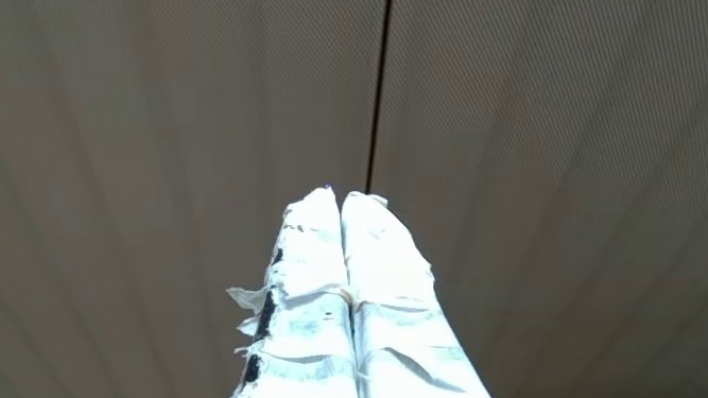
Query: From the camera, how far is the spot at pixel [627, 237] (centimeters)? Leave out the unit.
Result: 43.7
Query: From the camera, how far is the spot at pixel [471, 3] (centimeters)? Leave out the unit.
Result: 29.9
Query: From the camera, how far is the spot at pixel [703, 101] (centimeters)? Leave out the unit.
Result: 35.5
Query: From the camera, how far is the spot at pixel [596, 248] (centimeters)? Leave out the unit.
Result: 44.5
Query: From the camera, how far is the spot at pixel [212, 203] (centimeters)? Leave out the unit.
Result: 37.7
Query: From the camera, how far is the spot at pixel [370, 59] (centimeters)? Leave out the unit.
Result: 31.5
